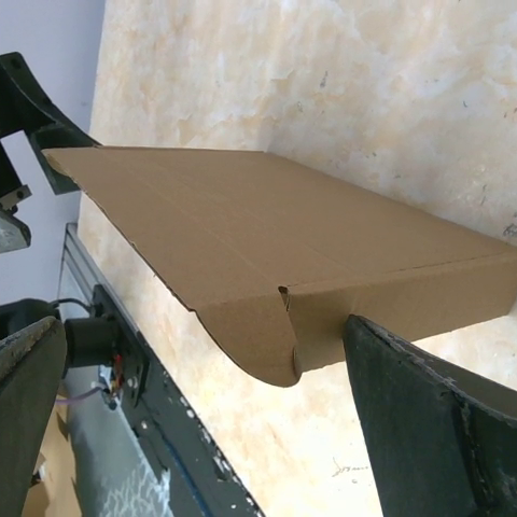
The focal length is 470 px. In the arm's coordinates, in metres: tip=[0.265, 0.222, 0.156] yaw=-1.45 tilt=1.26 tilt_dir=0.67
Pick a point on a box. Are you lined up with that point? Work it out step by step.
Box: pixel (281, 250)
Where the gripper would land, going straight down: (457, 317)
Offset right in the image ≈ 0.006 m (measured parallel to the ground, though from here the point appears left of the landing spot)
Offset up in the image ≈ 0.025 m
Image right, in the arm's axes = (cos(yaw), sin(yaw)) = (cos(-1.45), sin(-1.45)) = (0.121, -0.993)
Image up, in the arm's axes = (-sin(yaw), cos(yaw)) = (0.993, 0.121)
Move = offset right × image right + offset up × image up = 0.006 × (0.121, -0.993) + 0.025 × (0.993, 0.121) = (0.026, -0.003) m
Goal = tip + move = (0.265, 0.222) + (0.026, -0.003) = (0.291, 0.219) m
Length of the move = √(0.026² + (-0.003)²) = 0.026 m
Lined up (within 0.02 m)? 0.026 ≥ 0.02, so no
